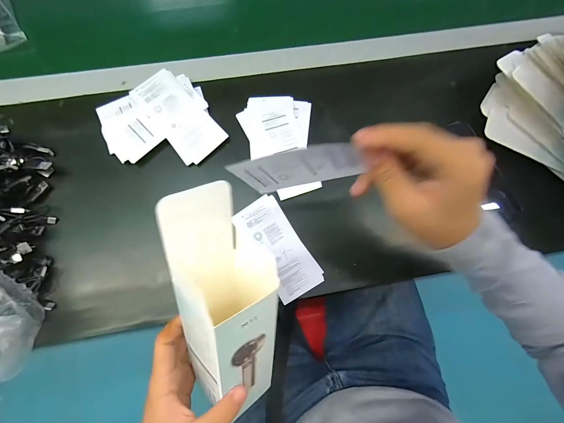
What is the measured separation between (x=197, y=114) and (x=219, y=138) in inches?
1.70

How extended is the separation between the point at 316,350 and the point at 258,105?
0.453m

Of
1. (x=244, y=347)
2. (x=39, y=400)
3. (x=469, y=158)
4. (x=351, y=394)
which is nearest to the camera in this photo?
(x=469, y=158)

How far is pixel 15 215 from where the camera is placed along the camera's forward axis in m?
0.311

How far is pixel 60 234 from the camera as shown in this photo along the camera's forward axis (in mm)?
334

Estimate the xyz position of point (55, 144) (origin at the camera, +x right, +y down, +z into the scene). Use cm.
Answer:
(-28.7, -8.5, 35.3)

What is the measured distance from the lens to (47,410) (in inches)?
37.54

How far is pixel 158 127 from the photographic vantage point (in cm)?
35.1

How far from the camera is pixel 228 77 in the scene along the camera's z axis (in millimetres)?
386

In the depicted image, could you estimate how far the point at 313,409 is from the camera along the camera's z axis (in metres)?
0.375

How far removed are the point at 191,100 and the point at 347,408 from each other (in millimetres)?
443

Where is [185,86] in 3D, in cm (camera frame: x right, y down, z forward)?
(-12.7, -16.5, 36.6)

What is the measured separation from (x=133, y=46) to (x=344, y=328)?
33.96 inches

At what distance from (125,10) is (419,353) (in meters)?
0.992

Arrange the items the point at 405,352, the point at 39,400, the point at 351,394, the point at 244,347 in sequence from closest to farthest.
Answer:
the point at 244,347, the point at 351,394, the point at 405,352, the point at 39,400

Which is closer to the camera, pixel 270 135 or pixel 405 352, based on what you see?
pixel 270 135

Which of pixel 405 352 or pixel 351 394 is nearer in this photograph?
pixel 351 394

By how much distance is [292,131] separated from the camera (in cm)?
36.8

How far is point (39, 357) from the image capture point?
97.4 cm

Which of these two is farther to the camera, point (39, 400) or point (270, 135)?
point (39, 400)

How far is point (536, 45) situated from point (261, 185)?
0.417 m

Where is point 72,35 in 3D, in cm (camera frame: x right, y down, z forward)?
(-47.6, -40.1, 63.3)

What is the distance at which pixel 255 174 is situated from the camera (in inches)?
9.06
